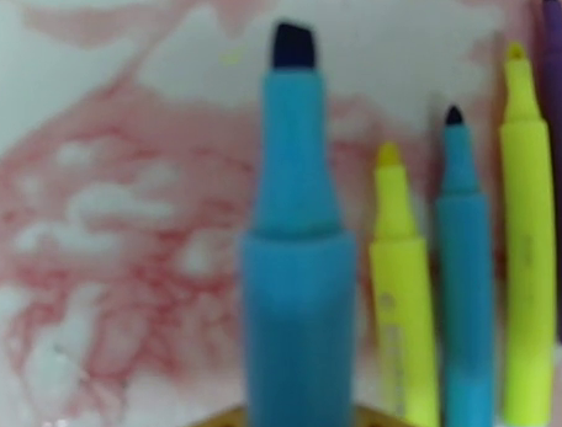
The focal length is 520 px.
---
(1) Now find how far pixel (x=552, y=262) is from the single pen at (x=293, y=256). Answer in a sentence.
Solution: Going straight from the single pen at (x=293, y=256) to pixel (x=552, y=262) covers 10.9 cm.
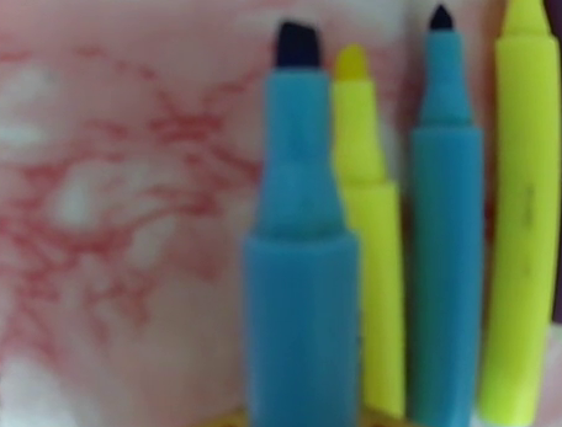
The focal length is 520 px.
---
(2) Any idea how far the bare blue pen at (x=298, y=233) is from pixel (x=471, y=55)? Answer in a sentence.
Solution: A straight line from the bare blue pen at (x=298, y=233) to pixel (x=471, y=55) would be 7.6 cm long.
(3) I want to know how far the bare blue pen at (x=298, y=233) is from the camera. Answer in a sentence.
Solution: Relative to the camera, the bare blue pen at (x=298, y=233) sits at a depth of 5.6 cm.
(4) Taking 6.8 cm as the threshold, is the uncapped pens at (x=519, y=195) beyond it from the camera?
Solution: yes
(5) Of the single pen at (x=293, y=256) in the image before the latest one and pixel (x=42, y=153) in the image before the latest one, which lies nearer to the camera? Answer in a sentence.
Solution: Of the single pen at (x=293, y=256) in the image before the latest one and pixel (x=42, y=153) in the image before the latest one, the one in front from the camera's view is the single pen at (x=293, y=256) in the image before the latest one.
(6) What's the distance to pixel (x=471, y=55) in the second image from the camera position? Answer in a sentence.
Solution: Pixel (x=471, y=55) in the second image sits 10.7 cm from the camera.
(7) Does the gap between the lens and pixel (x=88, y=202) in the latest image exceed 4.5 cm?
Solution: yes
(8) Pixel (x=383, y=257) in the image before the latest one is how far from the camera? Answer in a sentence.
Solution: The estimated depth of pixel (x=383, y=257) in the image before the latest one from the camera is 13.2 cm.
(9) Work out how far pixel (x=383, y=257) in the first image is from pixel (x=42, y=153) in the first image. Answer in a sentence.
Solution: Measured in 3D, the distance from pixel (x=383, y=257) in the first image to pixel (x=42, y=153) in the first image is 9.8 cm.
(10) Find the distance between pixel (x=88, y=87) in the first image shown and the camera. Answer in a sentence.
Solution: Seen from the camera, pixel (x=88, y=87) in the first image shown lies at a depth of 13.5 cm.
